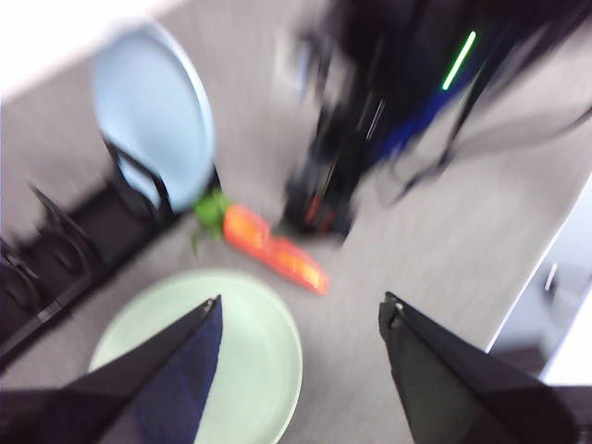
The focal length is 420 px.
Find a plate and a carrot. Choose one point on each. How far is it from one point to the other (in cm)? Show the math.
Plate: pixel (251, 351), depth ≈ 42.5 cm
Carrot: pixel (273, 250), depth ≈ 47.5 cm
Offset in the image plane ≈ 10.1 cm
Depth offset = 47.5 - 42.5 = 5.0 cm
Straight-line distance = √(offset in the image plane² + depth offset²) = √(10.1² + 5.0²) = 11.3 cm
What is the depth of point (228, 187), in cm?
56.1
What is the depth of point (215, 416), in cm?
39.5
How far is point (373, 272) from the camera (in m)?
0.48
